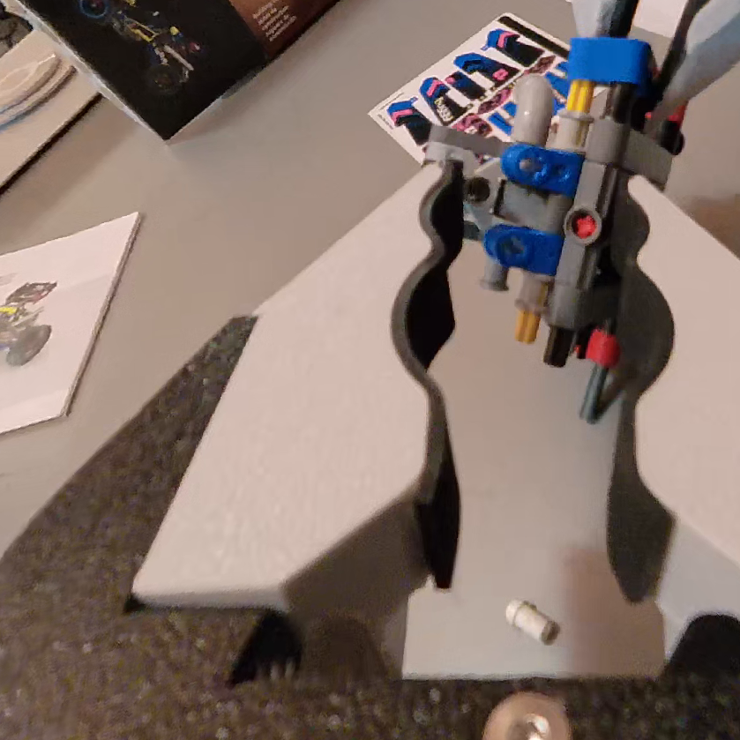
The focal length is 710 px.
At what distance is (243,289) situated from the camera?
285 millimetres

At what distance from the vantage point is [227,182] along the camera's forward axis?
0.333m

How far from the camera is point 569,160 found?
124mm

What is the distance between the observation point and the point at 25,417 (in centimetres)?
30.6

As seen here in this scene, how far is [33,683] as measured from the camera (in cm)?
6.9

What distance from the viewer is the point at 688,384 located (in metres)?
0.080

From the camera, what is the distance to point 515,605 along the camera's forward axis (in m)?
0.167

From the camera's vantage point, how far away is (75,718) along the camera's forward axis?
0.218ft

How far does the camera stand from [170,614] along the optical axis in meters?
0.072
